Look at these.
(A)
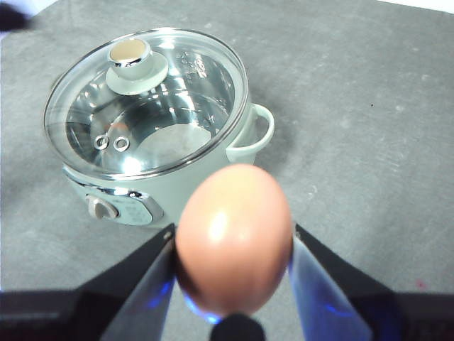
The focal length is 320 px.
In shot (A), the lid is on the left.
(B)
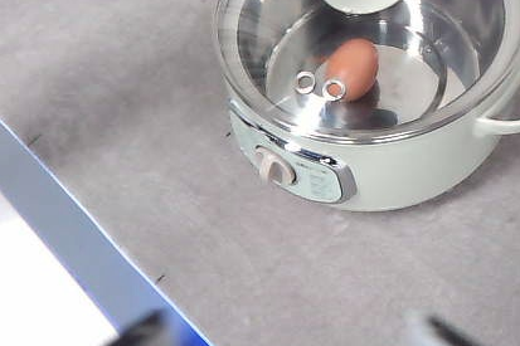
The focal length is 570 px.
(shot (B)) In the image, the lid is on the right.
